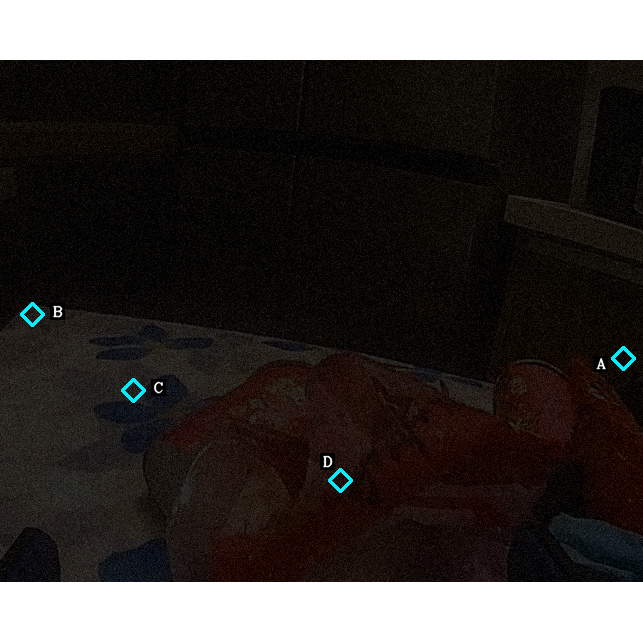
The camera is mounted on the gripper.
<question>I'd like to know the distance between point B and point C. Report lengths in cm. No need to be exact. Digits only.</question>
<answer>23</answer>
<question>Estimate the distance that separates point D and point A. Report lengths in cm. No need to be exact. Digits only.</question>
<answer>87</answer>
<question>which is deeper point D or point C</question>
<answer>point C</answer>
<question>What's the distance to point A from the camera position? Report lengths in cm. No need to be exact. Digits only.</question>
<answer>84</answer>
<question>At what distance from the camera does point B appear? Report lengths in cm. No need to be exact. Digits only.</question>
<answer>51</answer>
